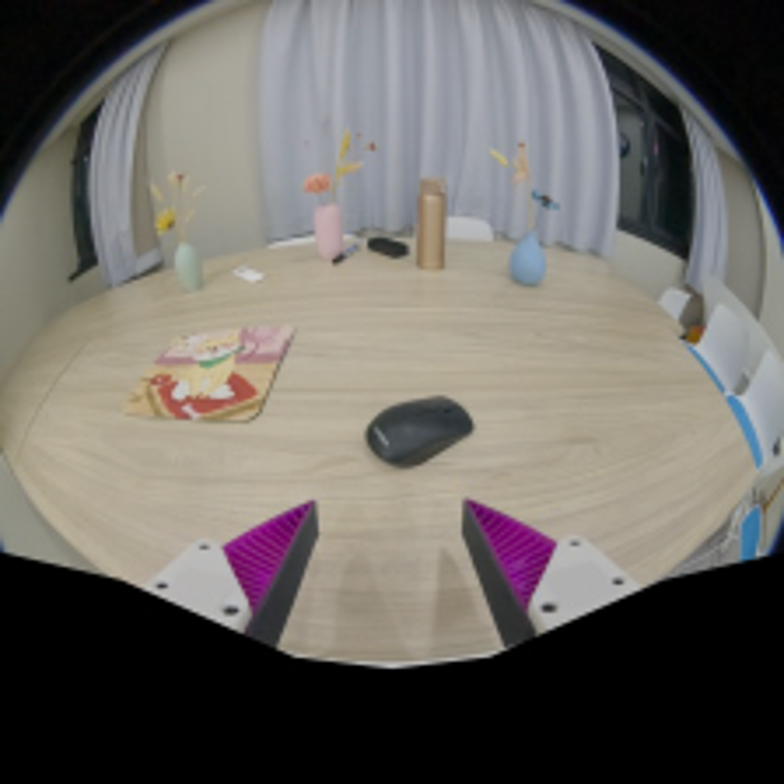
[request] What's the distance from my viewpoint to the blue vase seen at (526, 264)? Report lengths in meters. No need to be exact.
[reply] 0.57 meters.
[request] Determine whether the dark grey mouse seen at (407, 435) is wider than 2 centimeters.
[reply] Yes.
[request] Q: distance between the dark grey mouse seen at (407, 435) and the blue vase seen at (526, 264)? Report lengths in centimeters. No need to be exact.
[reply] 51 centimeters.
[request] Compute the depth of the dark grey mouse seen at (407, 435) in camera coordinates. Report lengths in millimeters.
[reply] 276 millimeters.
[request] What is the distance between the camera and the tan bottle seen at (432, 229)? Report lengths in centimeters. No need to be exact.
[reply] 60 centimeters.
